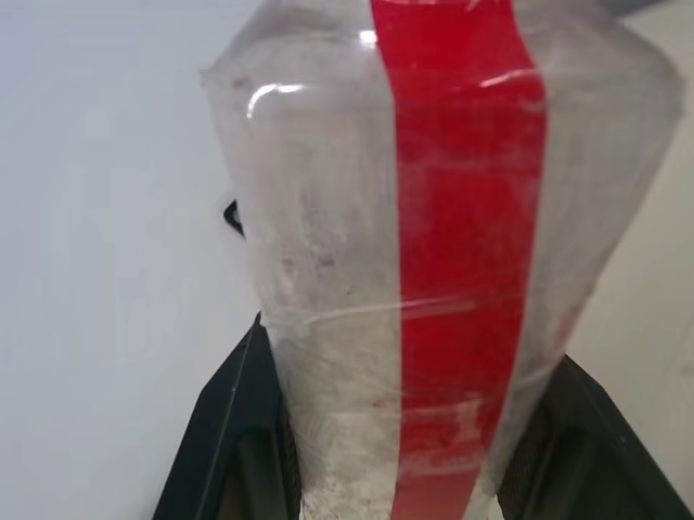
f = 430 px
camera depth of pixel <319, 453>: 6.8 centimeters
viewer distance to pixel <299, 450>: 6.9 centimeters
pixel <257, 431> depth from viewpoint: 6.0 centimeters
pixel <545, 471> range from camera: 6.4 centimeters
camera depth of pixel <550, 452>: 6.3 centimeters
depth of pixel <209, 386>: 7.0 centimeters
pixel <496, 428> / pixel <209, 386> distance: 4.6 centimeters
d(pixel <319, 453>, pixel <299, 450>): 0.3 centimeters
